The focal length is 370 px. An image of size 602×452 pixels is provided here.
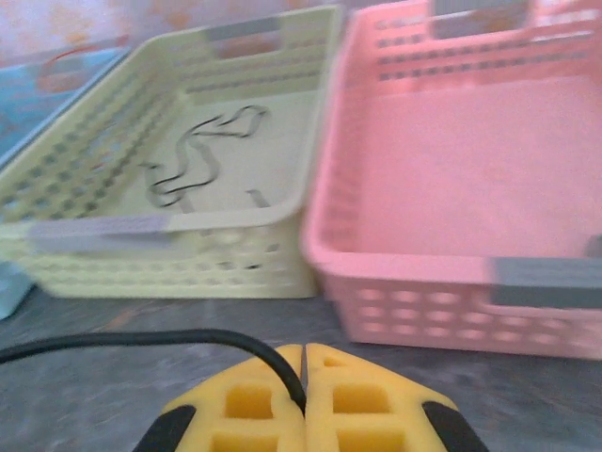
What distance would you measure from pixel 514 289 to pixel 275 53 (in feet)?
1.124

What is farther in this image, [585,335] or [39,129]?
[39,129]

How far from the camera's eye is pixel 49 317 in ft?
0.830

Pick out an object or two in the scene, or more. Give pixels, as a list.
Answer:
- black strand [133, 344]
- pale green basket [170, 255]

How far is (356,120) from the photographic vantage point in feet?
0.879

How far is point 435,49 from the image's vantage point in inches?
13.08

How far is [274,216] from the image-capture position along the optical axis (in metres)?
0.157

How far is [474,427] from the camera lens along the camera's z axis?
160mm

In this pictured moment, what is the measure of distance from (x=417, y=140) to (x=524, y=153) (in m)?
0.080

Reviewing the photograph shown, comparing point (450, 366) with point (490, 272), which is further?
point (450, 366)

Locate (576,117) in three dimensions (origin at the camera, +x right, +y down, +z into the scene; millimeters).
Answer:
(214, -83, 287)

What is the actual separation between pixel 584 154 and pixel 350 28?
0.198 metres

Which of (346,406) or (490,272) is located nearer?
(346,406)

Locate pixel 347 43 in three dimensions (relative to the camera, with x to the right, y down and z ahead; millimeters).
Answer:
(32, -134, 274)

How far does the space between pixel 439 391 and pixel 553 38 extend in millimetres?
311

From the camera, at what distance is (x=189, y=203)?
30.6cm

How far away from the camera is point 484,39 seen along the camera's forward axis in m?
0.320

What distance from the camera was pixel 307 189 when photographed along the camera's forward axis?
166mm
